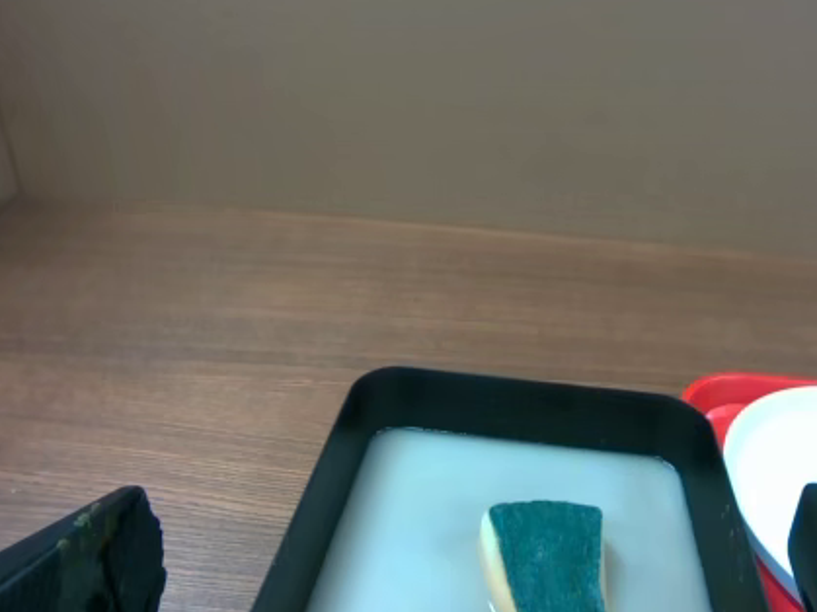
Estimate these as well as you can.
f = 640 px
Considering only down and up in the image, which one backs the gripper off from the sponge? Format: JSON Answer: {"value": "up"}
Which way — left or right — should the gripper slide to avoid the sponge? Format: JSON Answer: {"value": "left"}
